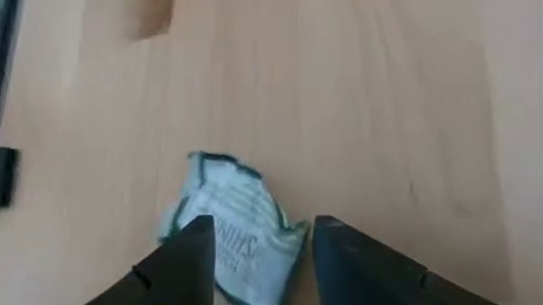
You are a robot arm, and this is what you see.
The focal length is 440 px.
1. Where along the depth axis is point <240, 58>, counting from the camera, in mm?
150 mm.
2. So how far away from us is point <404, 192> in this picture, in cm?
11.6 cm.
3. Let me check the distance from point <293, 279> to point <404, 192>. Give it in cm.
3.6 cm.
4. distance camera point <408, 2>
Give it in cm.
13.1 cm.
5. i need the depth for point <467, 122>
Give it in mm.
115 mm.
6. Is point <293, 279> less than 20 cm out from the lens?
Yes.
